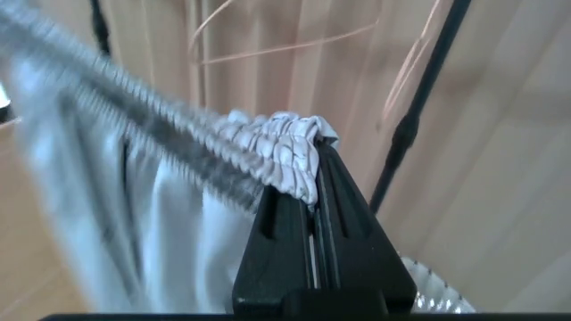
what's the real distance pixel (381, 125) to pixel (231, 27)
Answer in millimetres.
491 millimetres
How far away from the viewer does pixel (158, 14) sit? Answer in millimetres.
817 millimetres
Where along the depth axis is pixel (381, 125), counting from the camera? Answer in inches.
32.3 inches
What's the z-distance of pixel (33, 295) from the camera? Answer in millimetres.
890 millimetres
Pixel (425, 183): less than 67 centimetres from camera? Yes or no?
no
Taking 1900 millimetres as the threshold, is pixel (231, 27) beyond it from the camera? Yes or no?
no
